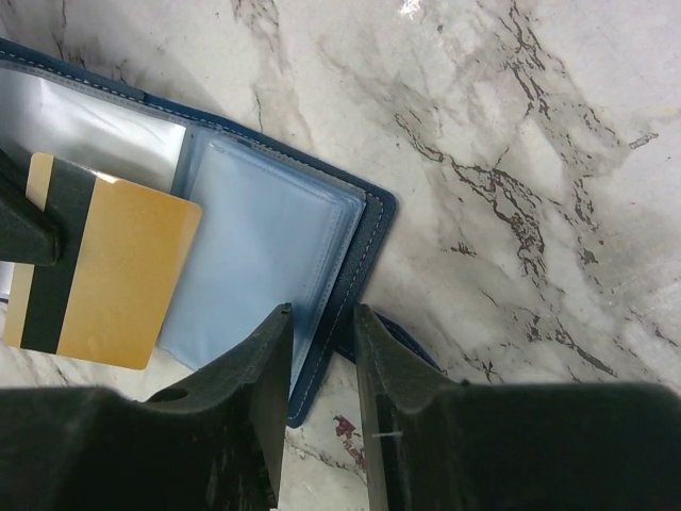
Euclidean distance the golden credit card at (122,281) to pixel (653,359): 17.9 cm
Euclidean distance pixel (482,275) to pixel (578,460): 10.9 cm
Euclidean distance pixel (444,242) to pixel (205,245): 8.7 cm
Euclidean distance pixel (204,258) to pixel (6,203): 6.3 cm
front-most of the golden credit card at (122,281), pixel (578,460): pixel (578,460)
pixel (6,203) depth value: 13.0 cm
